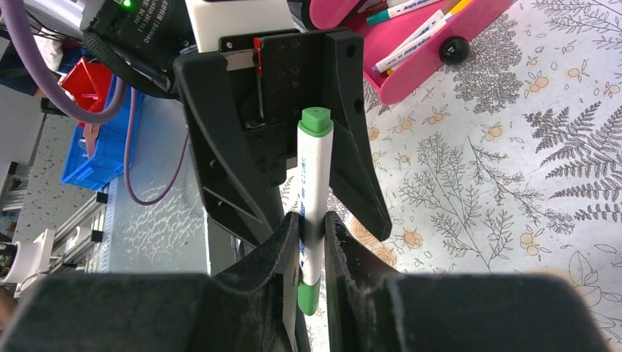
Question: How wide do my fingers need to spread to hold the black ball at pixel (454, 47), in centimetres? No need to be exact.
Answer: Around 3 cm

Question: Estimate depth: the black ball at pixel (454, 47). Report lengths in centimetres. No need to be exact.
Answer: Around 33 cm

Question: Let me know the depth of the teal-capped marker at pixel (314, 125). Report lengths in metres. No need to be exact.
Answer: Around 0.11 m

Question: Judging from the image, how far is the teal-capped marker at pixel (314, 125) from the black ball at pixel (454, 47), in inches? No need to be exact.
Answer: Around 11 in

